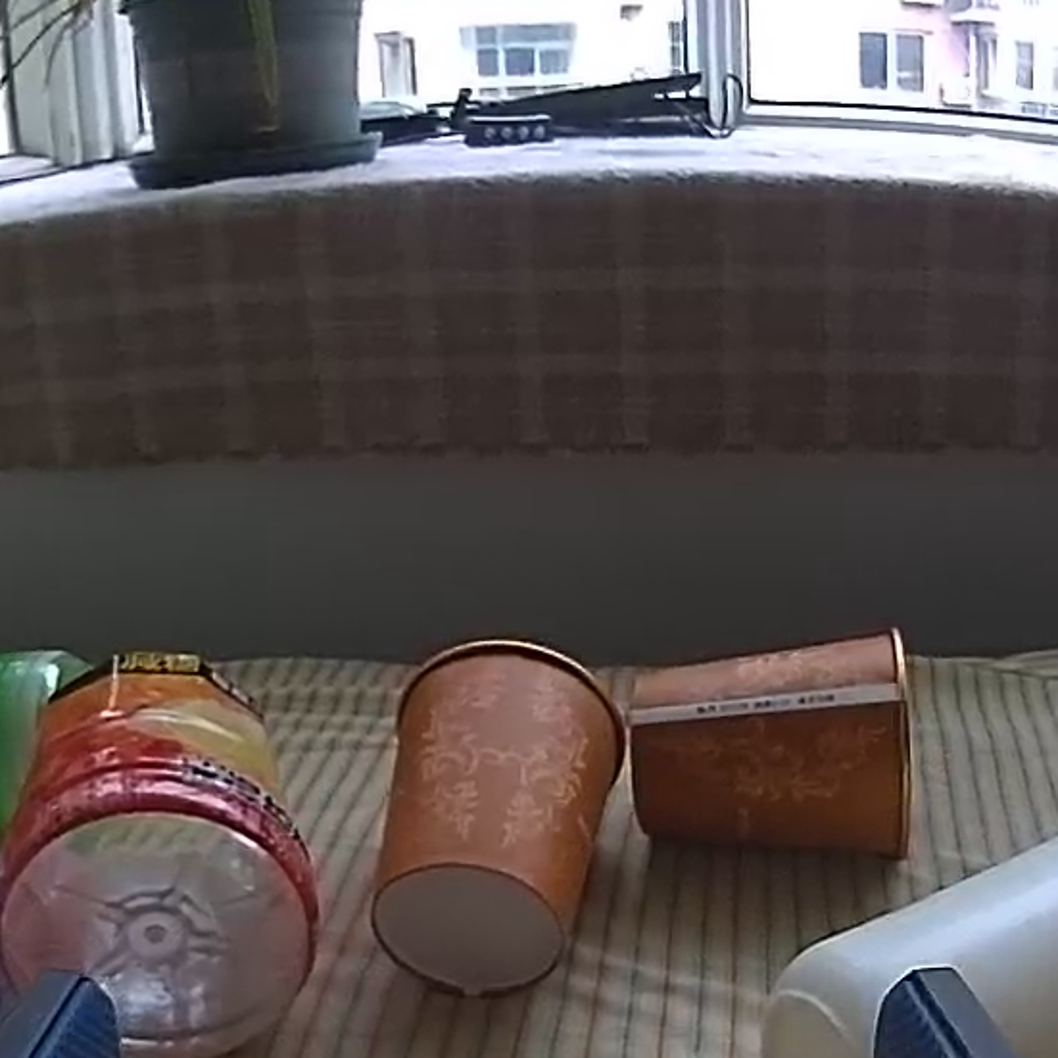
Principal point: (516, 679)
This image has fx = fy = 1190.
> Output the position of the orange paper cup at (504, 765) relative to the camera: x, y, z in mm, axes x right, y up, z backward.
2, -26, -321
